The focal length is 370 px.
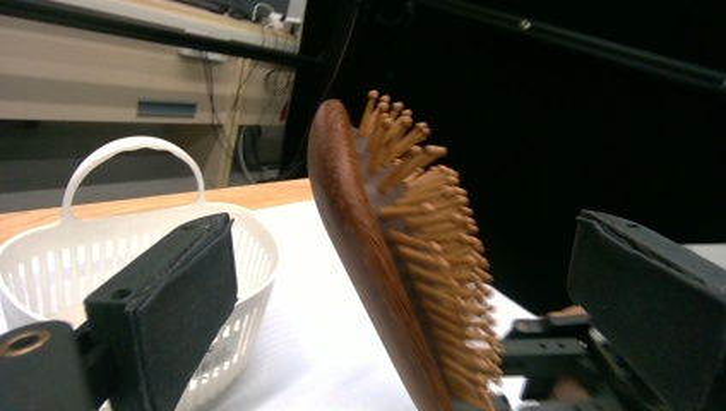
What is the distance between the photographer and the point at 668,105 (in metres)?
0.910

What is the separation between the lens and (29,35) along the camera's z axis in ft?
3.311

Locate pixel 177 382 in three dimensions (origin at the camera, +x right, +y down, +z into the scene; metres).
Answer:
(-0.035, 0.033, 0.069)

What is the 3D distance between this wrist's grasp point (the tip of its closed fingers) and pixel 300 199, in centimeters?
49.0

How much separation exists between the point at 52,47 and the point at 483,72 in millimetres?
1298

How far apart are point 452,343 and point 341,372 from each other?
237 mm

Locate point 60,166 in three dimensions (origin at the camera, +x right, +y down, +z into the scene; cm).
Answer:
(-122.3, -15.7, 148.6)

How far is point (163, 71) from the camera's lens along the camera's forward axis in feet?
4.252

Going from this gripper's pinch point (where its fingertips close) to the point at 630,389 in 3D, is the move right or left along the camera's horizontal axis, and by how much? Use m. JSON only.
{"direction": "right", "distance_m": 0.114}

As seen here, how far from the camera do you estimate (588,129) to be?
1.042 m

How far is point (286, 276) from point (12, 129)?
1.909 metres

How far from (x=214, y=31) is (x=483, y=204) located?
114.9 cm

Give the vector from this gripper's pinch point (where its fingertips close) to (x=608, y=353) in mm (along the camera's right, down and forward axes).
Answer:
(116, 68, 75)

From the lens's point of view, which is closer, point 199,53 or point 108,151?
point 108,151

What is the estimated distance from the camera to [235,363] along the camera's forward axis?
0.847 feet

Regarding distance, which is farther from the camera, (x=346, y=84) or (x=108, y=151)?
(x=346, y=84)

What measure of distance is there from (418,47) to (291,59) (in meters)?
0.474

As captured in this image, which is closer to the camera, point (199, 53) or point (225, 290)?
point (225, 290)

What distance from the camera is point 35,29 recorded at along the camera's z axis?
1.009 meters

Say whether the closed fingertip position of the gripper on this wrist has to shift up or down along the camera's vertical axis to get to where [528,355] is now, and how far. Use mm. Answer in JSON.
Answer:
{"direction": "down", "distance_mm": 72}

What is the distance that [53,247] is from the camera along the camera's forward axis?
23.0cm

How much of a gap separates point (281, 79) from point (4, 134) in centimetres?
117.6

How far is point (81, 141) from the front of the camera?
5.591 ft

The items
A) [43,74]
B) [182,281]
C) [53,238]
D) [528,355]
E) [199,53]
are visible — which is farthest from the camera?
[199,53]

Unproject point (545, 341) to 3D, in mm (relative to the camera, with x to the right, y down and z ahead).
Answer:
(100, 75, 204)

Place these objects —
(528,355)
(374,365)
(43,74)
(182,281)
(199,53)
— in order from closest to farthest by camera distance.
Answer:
(182,281)
(528,355)
(374,365)
(43,74)
(199,53)

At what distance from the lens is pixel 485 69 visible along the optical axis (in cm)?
121.9
